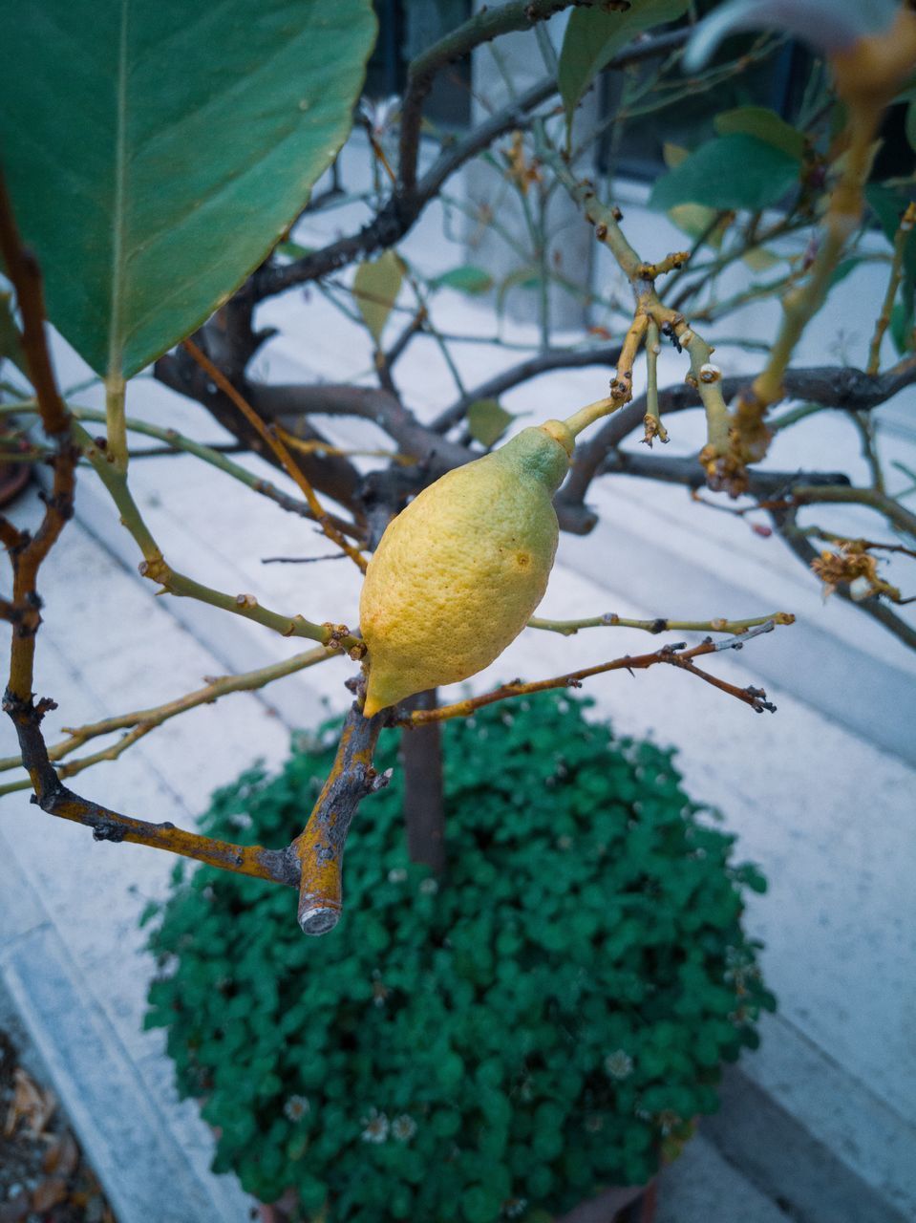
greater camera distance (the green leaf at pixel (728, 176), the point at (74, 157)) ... The green leaf at pixel (728, 176).
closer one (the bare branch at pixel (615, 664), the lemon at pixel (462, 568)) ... The lemon.
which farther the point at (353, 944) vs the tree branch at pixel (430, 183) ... The point at (353, 944).
